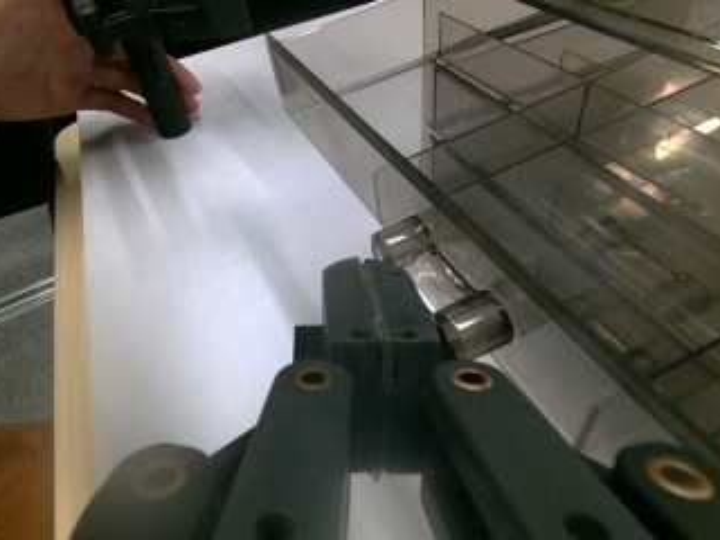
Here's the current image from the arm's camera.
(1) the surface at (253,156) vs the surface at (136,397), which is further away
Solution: the surface at (253,156)
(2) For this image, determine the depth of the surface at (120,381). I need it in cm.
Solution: approx. 19.0 centimeters
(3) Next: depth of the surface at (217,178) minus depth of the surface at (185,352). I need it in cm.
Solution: approx. 8.6 centimeters
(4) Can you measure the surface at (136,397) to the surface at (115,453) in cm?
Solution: approx. 2.3 centimeters
